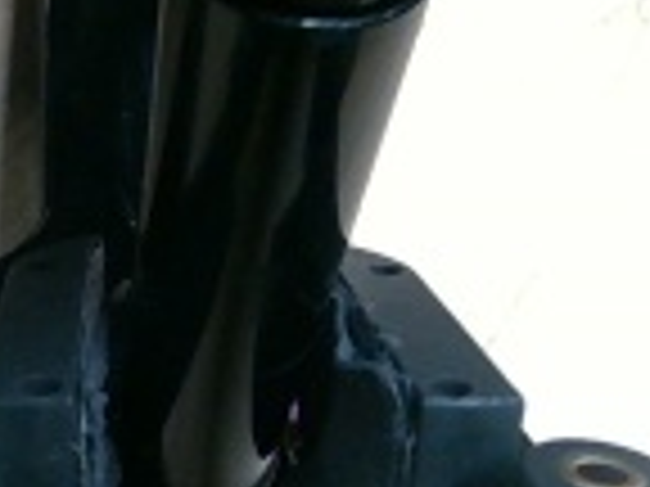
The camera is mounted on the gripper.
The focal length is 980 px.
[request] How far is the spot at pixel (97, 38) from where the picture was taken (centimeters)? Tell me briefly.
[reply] The depth is 15.9 centimetres.
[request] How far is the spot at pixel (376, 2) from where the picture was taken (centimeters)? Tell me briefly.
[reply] The depth is 6.6 centimetres.
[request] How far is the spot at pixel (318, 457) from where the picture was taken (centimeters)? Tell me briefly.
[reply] The depth is 9.4 centimetres.
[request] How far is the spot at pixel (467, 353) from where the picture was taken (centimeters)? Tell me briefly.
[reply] The depth is 8.7 centimetres.
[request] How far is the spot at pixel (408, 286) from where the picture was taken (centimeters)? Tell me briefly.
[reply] The depth is 10.0 centimetres.
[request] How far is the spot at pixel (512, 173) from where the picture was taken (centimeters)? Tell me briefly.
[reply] The depth is 16.5 centimetres.
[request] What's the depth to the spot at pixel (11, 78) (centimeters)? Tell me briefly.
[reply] It's roughly 15.8 centimetres from the lens.
